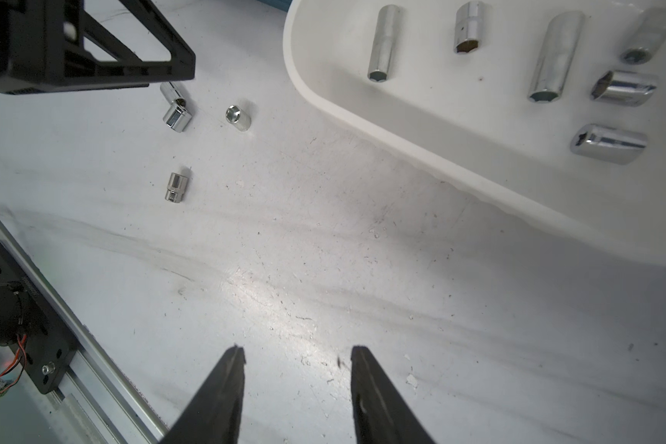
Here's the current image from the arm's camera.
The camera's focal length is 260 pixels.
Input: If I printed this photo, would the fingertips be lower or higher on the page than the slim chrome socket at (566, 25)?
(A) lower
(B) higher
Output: A
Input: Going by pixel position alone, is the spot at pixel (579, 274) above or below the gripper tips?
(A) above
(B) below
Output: A
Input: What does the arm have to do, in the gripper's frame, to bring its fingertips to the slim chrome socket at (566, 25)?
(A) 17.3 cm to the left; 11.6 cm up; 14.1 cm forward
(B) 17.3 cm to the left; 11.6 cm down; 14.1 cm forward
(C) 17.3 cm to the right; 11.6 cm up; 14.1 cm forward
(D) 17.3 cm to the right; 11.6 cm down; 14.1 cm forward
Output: C
